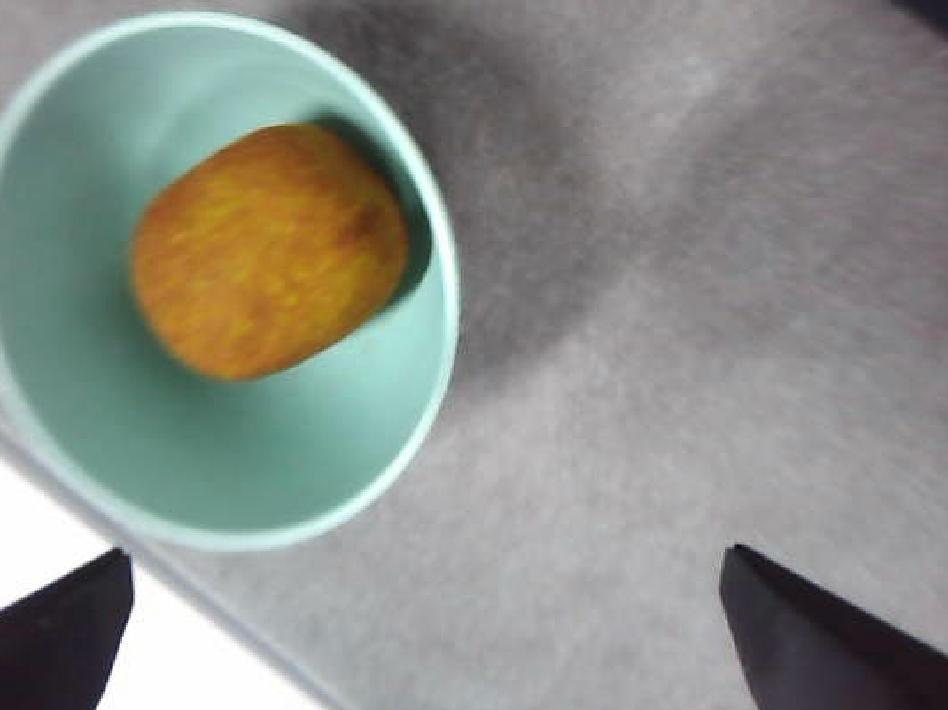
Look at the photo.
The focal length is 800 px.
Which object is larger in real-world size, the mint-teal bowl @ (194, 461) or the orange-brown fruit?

the mint-teal bowl

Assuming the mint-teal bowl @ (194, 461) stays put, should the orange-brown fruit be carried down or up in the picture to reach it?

down

